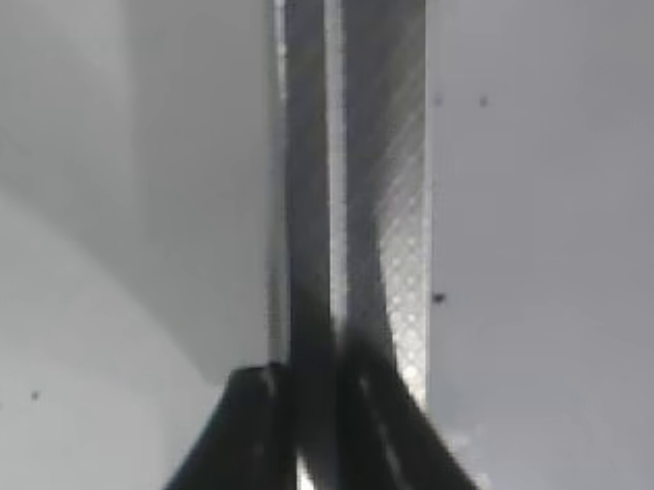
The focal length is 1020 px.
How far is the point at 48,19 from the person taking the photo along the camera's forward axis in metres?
0.10

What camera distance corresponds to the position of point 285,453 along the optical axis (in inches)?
4.21

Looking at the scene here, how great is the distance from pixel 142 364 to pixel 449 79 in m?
0.05

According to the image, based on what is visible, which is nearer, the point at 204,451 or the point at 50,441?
the point at 204,451

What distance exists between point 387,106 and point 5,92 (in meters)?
0.04

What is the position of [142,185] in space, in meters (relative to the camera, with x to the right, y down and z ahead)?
(-0.021, -0.007, 0.113)

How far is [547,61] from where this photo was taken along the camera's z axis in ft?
0.35

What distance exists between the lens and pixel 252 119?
10.7cm

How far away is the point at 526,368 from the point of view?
0.12 meters

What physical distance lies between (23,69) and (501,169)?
0.05 metres

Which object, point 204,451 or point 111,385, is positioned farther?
point 111,385

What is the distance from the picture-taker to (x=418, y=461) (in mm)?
95

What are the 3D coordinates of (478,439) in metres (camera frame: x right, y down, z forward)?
(0.018, 0.023, 0.125)

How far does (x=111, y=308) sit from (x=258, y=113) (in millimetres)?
30

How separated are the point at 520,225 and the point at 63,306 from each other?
5.3cm

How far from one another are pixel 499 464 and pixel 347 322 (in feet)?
0.09

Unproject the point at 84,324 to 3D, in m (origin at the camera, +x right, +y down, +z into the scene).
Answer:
(-0.028, 0.009, 0.119)

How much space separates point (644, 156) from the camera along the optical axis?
0.372 feet

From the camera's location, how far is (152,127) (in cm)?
11.1

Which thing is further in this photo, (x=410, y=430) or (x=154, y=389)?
(x=154, y=389)

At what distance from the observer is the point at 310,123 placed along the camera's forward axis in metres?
0.10
